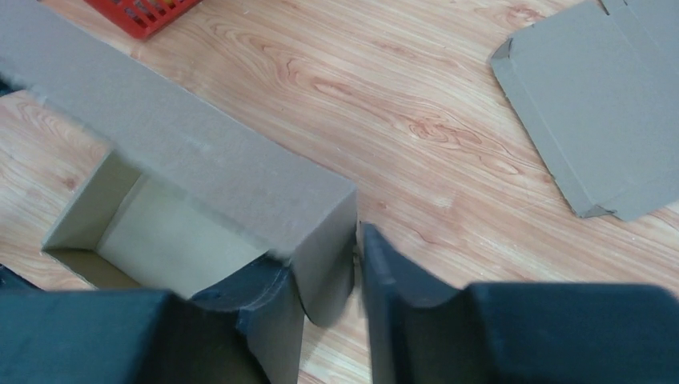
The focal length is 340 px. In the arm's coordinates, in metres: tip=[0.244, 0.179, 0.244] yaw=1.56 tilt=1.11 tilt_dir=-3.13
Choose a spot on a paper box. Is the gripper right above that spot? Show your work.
Paper box: at (198, 198)
Spot straight below the gripper: (322, 231)
Gap right in the image: about -0.035 m
Gap up in the image: about 0.006 m
Image right, in the arm's axes = (cos(yaw), sin(yaw)) = (cos(1.56), sin(1.56)) = (0.011, 1.000)
Image up, in the arm's axes = (-sin(yaw), cos(yaw)) = (-1.000, 0.011)
Move = gap right * image right + gap up * image up = -0.035 * (0.011, 1.000) + 0.006 * (-1.000, 0.011) = (-0.006, -0.035) m
Goal = tip + move = (0.244, 0.179) + (-0.006, -0.035) = (0.238, 0.144) m
Distance to move = sqrt((-0.006)^2 + (-0.035)^2) = 0.036 m
Lined up (within 0.02 m)? 0.036 >= 0.02, so no
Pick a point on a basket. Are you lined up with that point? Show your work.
Basket: at (140, 16)
Spot straight below the gripper: (322, 231)
Gap right in the image: about -0.235 m
Gap up in the image: about 0.274 m
Image right, in the arm's axes = (cos(yaw), sin(yaw)) = (cos(1.56), sin(1.56)) = (0.011, 1.000)
Image up, in the arm's axes = (-sin(yaw), cos(yaw)) = (-1.000, 0.011)
Move = gap right * image right + gap up * image up = -0.235 * (0.011, 1.000) + 0.274 * (-1.000, 0.011) = (-0.277, -0.232) m
Goal = tip + move = (0.244, 0.179) + (-0.277, -0.232) = (-0.033, -0.053) m
Distance to move = sqrt((-0.277)^2 + (-0.232)^2) = 0.361 m
Lined up (within 0.02 m)? 0.361 >= 0.02, so no
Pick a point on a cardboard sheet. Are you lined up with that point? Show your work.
Cardboard sheet: at (585, 67)
Spot straight below the gripper: (322, 231)
Gap right in the image: about 0.283 m
Gap up in the image: about 0.211 m
Image right, in the arm's axes = (cos(yaw), sin(yaw)) = (cos(1.56), sin(1.56)) = (0.011, 1.000)
Image up, in the arm's axes = (-sin(yaw), cos(yaw)) = (-1.000, 0.011)
Move = gap right * image right + gap up * image up = 0.283 * (0.011, 1.000) + 0.211 * (-1.000, 0.011) = (-0.208, 0.285) m
Goal = tip + move = (0.244, 0.179) + (-0.208, 0.285) = (0.036, 0.464) m
Distance to move = sqrt((-0.208)^2 + 0.285^2) = 0.353 m
Lined up (within 0.02 m)? 0.353 >= 0.02, so no
